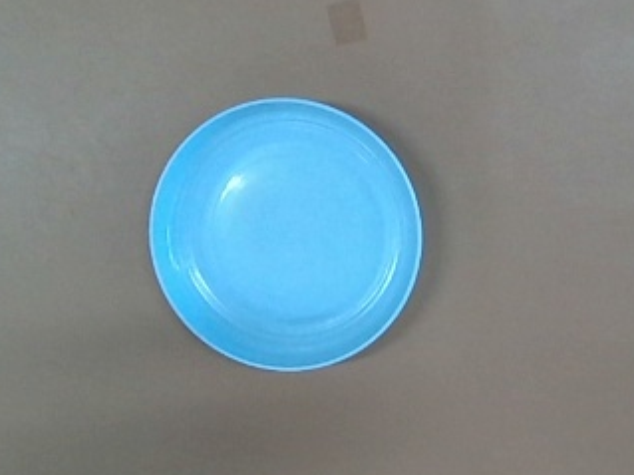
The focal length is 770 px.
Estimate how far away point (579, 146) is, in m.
0.562
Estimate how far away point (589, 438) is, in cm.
59.1
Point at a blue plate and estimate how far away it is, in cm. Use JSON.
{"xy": [285, 211], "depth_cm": 57.3}
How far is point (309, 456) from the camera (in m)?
0.602
